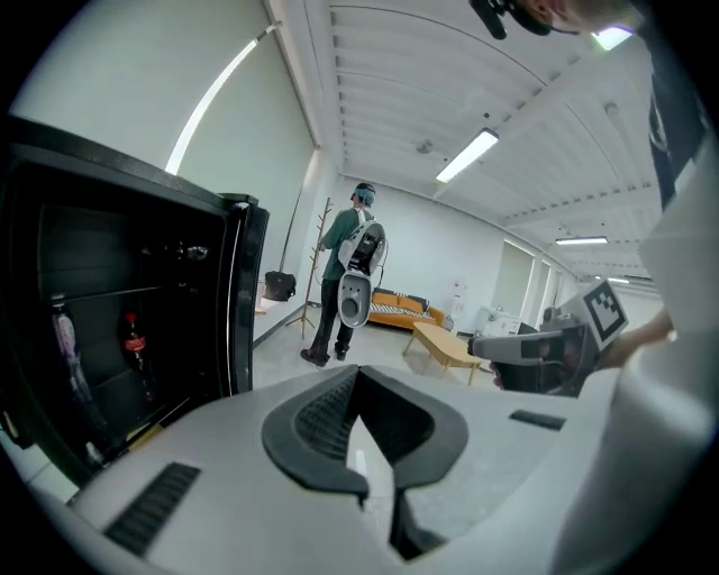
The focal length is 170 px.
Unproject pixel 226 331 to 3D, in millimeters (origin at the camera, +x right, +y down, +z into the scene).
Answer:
(-276, 96, 297)

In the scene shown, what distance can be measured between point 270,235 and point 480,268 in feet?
13.138

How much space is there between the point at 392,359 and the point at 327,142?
3.039 meters

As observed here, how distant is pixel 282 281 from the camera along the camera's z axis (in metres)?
1.837

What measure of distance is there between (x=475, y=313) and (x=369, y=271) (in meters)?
3.298

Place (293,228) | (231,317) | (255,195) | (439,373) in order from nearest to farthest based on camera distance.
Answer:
1. (231,317)
2. (255,195)
3. (439,373)
4. (293,228)

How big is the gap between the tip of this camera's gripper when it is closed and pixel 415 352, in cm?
243.5

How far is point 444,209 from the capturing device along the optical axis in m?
3.164

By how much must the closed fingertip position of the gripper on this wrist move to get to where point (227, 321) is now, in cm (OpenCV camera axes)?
(-27.7, 2.0, 18.5)

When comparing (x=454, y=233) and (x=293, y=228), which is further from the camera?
(x=454, y=233)

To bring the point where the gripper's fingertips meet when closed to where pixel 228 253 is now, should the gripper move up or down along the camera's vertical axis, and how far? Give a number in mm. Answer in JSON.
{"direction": "up", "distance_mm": 117}

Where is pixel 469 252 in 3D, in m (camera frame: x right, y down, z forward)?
(2.388, -0.741, 3.261)

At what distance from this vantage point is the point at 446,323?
2.998 metres

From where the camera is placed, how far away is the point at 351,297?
4.710ft

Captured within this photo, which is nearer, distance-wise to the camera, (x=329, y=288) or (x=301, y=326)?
(x=329, y=288)

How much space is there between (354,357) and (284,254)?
161.8 centimetres

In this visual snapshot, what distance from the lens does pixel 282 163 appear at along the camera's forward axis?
141.2cm

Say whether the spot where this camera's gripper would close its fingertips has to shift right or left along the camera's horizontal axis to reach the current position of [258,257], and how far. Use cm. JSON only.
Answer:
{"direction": "left", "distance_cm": 20.5}

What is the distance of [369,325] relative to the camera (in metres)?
2.976

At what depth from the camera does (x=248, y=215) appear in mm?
267

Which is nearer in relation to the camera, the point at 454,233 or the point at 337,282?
the point at 337,282

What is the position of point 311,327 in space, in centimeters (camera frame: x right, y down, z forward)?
(-65.2, 57.5, 229.1)

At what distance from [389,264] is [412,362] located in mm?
1912

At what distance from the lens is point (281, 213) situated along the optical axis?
70.14 inches

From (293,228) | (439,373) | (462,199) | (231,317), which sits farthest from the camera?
(462,199)

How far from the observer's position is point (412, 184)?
2.998 m

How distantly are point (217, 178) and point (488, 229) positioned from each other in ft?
15.034
